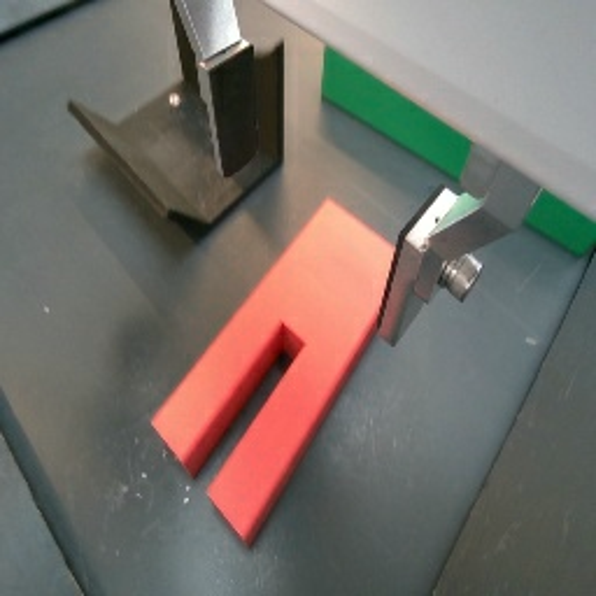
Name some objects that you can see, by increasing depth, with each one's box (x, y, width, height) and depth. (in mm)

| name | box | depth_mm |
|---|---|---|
| red U-shaped block | [154, 200, 239, 342] | 208 |
| black angled bracket | [68, 2, 216, 224] | 286 |
| green block | [321, 49, 275, 207] | 309 |

